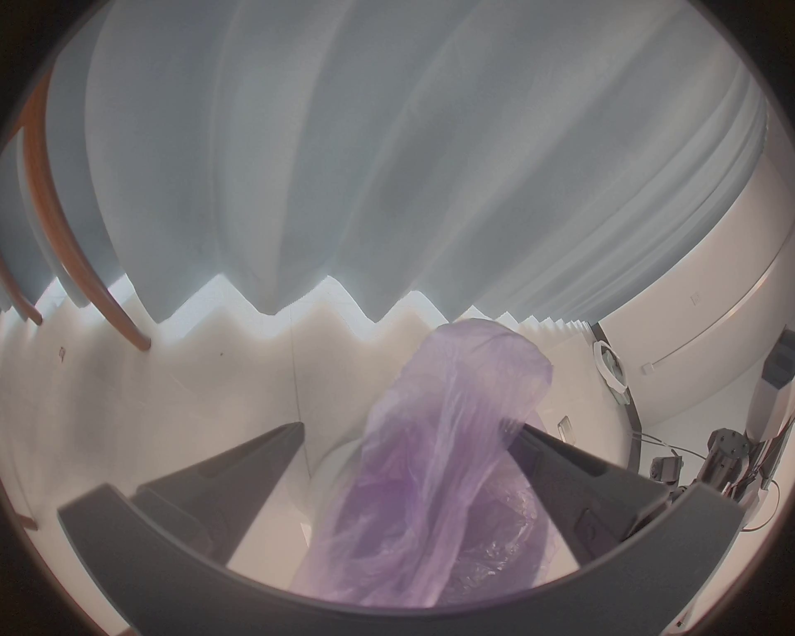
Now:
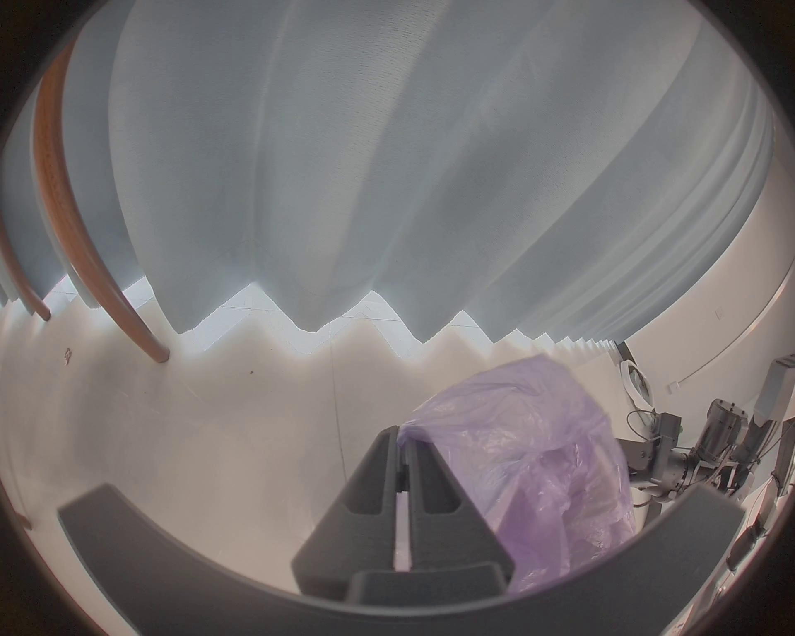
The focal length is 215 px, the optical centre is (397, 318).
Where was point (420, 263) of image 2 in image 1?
[366, 249]
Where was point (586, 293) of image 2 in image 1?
[545, 274]
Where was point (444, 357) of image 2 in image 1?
[401, 336]
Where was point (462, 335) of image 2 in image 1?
[420, 315]
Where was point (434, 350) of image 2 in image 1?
[391, 329]
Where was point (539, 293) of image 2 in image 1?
[489, 274]
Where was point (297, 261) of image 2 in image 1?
[250, 255]
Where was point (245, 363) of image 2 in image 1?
[216, 346]
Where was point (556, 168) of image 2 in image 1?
[478, 156]
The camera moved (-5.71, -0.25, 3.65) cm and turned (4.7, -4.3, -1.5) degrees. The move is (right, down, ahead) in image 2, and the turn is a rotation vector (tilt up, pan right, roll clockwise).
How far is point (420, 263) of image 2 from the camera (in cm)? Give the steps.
Match in image 1: (366, 249)
Lens distortion: small
Without the rotation = (366, 249) rotated by (-4.7, 4.3, 1.5) degrees = (384, 268)
Parallax in x = 384 − 420 = -36 px
Pixels from centre = 384 − 397 = -13 px
Depth = (focal length × move right − pixels from centre × move ahead) / parallax = (215 × (-5.71) − (-13) × 3.65) / (-36) = (-1227.65 − (-47.45)) / (-36) = -1180.2 / (-36) = 32.8 cm
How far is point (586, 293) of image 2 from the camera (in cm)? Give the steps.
Match in image 1: (545, 274)
Lens distortion: too large to triangulate
Estimated depth ≈ 46.8 cm
